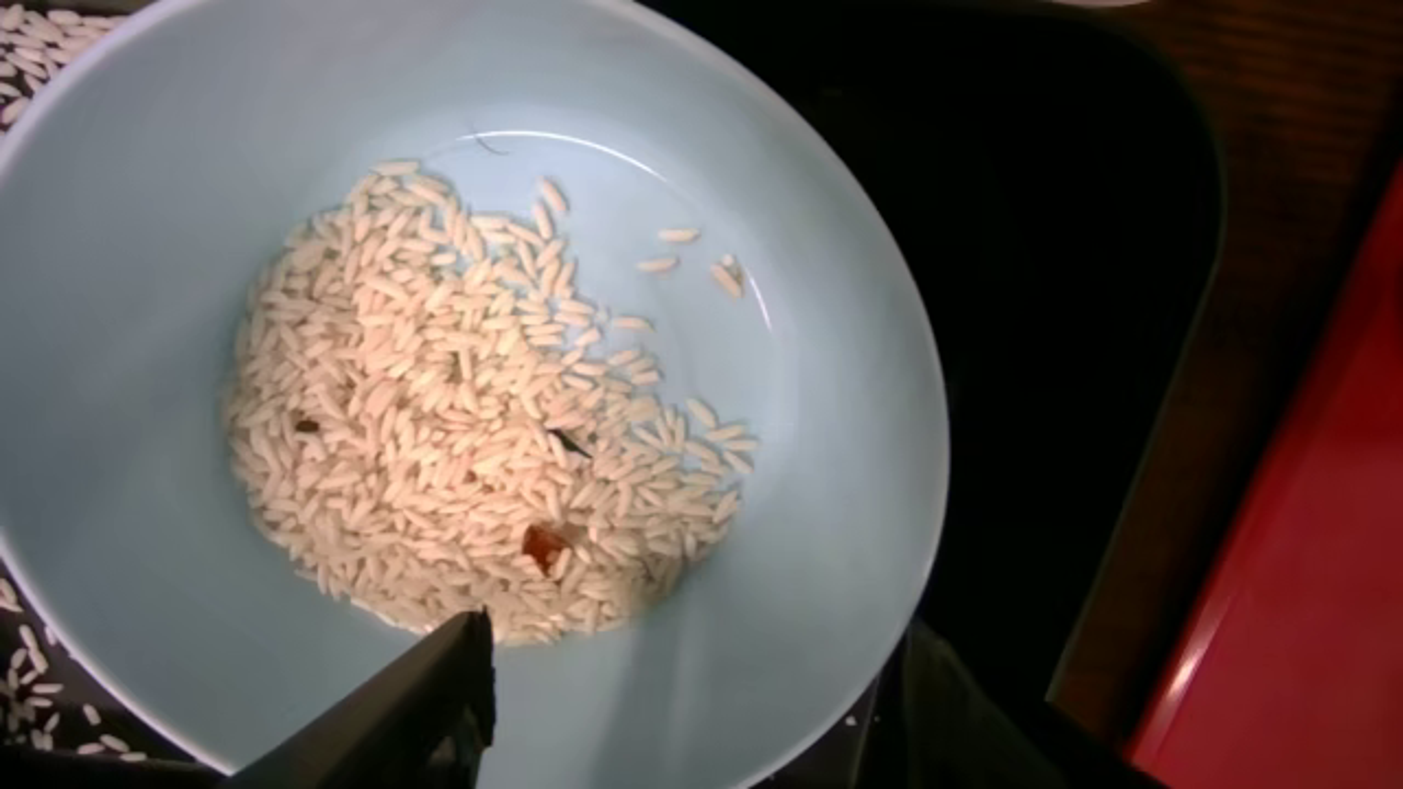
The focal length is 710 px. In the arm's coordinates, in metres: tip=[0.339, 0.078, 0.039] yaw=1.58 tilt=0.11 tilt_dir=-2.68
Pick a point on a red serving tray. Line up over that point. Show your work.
Red serving tray: at (1274, 713)
Where the gripper would land: (707, 523)
Error right in the picture ≈ 0.127 m
Error up in the picture ≈ -0.054 m
Picture right, in the arm's axes = (cos(yaw), sin(yaw)) = (cos(1.58), sin(1.58)) = (-0.009, 1.000)
Picture up, in the arm's axes = (-sin(yaw), cos(yaw)) = (-1.000, -0.009)
Move = error right × picture right + error up × picture up = 0.127 × (-0.009, 1.000) + (-0.054) × (-1.000, -0.009) = (0.053, 0.127) m
Goal = tip + move = (0.339, 0.078) + (0.053, 0.127) = (0.392, 0.205) m
Length of the move = √(0.053² + 0.127²) = 0.138 m
Lined up to begin with (within 0.02 m)? 0.138 ≥ 0.02, so no
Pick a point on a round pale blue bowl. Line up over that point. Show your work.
Round pale blue bowl: at (211, 128)
Where the gripper would land: (707, 523)
Error right in the picture ≈ -0.066 m
Error up in the picture ≈ 0.065 m
Picture right, in the arm's axes = (cos(yaw), sin(yaw)) = (cos(1.58), sin(1.58)) = (-0.009, 1.000)
Picture up, in the arm's axes = (-sin(yaw), cos(yaw)) = (-1.000, -0.009)
Move = error right × picture right + error up × picture up = -0.066 × (-0.009, 1.000) + 0.065 × (-1.000, -0.009) = (-0.064, -0.067) m
Goal = tip + move = (0.339, 0.078) + (-0.064, -0.067) = (0.275, 0.011) m
Length of the move = √((-0.064)² + (-0.067)²) = 0.093 m
Lined up to begin with (within 0.02 m)? 0.093 ≥ 0.02, so no
